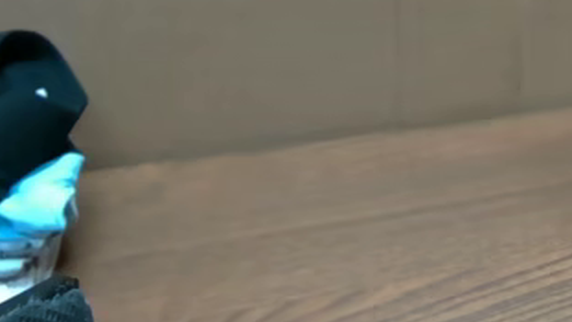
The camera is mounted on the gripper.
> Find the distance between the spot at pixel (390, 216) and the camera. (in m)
0.508m.
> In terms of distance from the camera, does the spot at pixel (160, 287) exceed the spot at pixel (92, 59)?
No.
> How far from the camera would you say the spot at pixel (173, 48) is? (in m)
0.608m.
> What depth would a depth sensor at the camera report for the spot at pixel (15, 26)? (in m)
0.585m.
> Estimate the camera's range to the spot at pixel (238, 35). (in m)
0.607m.
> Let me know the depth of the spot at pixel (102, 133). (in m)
0.640m.
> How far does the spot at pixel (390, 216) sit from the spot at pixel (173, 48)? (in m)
0.274m.
